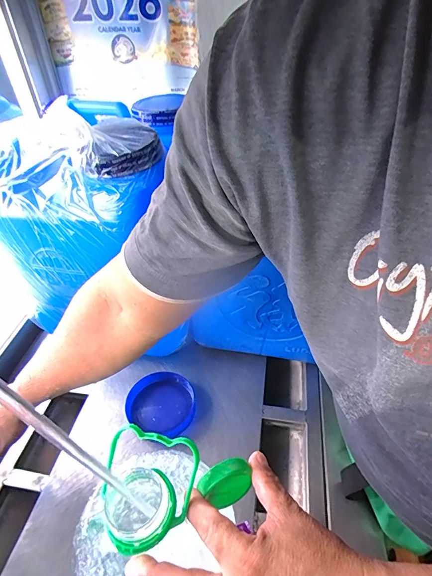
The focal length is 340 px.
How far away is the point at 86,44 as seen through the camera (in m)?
0.769

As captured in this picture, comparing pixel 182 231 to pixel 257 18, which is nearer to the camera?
pixel 257 18

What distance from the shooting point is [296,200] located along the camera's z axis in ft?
0.667

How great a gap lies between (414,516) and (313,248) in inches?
10.15

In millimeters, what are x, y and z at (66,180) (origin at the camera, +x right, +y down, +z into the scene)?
(-209, -151, 484)

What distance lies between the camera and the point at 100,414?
64.0 cm

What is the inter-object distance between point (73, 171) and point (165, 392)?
0.422m

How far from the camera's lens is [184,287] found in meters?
0.295

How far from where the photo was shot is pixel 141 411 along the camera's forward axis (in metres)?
0.641

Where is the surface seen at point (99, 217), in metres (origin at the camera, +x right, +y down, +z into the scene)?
(-0.164, -0.100, 0.486)

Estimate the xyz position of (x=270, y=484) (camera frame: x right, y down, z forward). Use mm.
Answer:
(45, 163, 287)

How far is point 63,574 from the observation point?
1.562ft

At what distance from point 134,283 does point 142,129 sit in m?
0.305

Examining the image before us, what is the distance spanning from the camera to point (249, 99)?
0.631ft

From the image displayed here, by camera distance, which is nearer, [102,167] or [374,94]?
[374,94]

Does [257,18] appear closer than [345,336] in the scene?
Yes

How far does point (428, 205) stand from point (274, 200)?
3.31 inches

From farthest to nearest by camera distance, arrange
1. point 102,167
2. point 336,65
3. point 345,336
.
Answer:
1. point 102,167
2. point 345,336
3. point 336,65

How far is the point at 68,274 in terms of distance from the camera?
1.874ft

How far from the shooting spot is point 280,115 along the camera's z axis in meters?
0.183

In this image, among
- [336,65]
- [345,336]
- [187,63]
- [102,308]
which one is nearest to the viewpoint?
[336,65]

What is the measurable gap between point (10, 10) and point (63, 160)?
0.468 meters

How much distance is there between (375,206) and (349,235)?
0.079 feet
